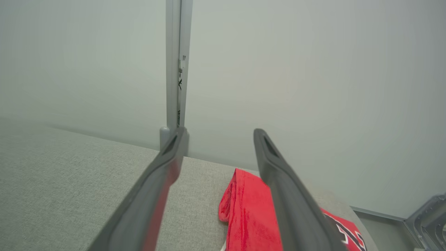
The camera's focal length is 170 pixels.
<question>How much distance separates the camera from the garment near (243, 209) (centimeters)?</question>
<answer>Maybe 23.5 cm.</answer>
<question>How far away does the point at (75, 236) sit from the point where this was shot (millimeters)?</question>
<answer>That's 188 mm.</answer>
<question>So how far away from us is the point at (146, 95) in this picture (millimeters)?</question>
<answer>About 563 mm from the camera.</answer>
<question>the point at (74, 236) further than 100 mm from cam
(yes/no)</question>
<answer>yes</answer>
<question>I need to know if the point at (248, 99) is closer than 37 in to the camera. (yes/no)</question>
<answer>yes</answer>
